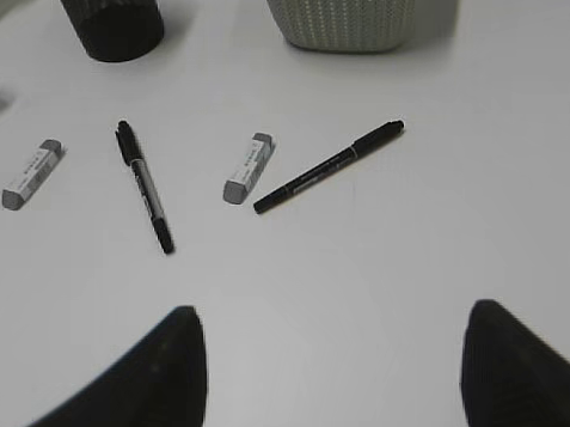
**For alignment with the basket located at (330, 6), how much vertical motion in the tool frame does the gripper need?**
I'd say 3.8 centimeters up.

**What's the forward offset of the basket from the fingertips along the tool axis?**
Still 40.7 centimeters.

